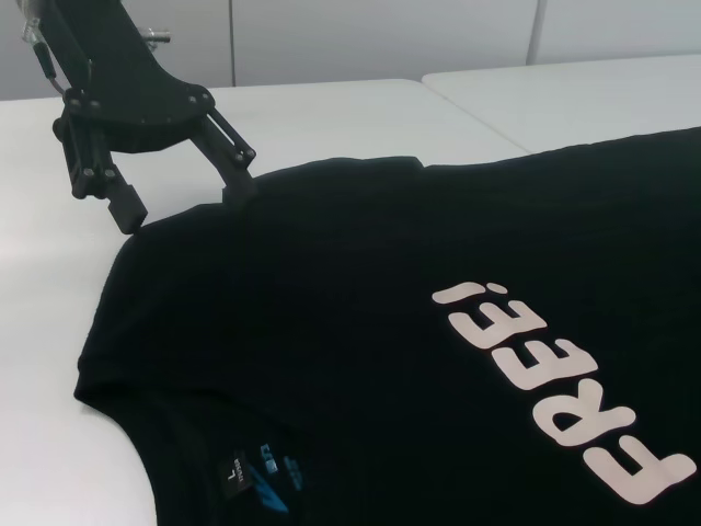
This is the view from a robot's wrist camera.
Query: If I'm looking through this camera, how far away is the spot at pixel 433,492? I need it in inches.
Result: The depth is 11.7 in.
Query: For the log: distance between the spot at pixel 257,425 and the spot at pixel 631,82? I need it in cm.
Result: About 75.2 cm, straight-line.
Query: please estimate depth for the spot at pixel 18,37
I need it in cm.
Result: 76.8 cm.
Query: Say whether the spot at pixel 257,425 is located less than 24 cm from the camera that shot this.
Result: no
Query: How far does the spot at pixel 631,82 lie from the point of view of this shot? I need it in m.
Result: Approximately 0.874 m.
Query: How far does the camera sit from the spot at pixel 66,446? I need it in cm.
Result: About 31.4 cm from the camera.
